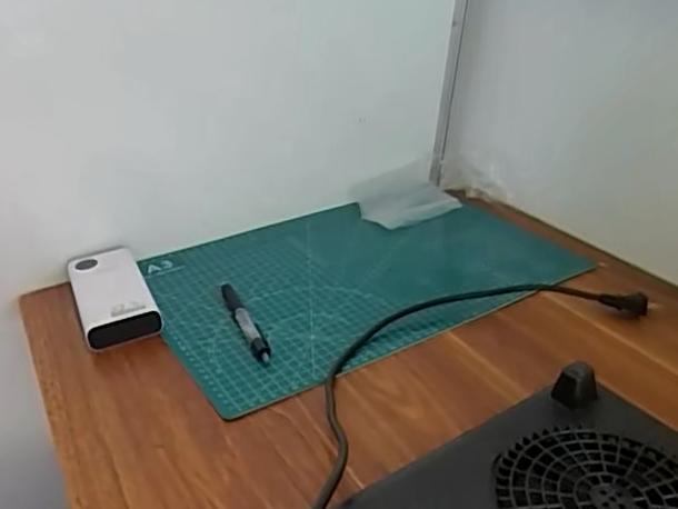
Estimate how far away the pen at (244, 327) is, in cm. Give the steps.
Edges: (224, 283), (268, 363)
Physical span across the view ~ 8.7 cm
Span in the image = sqrt((268 - 224)**2 + (363 - 283)**2) = 91 px
Focal length ~ 650 px
Distance from the camera = focal length * physical span / span in the image = 650 * 8.7 / 91 = 62.1 cm
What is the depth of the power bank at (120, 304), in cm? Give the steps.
Edges: (100, 251), (127, 342)
Physical span across the view ~ 9.4 cm
Span in the image = sqrt((127 - 100)**2 + (342 - 251)**2) = 95 px
Distance from the camera = focal length * physical span / span in the image = 650 * 9.4 / 95 = 64.3 cm
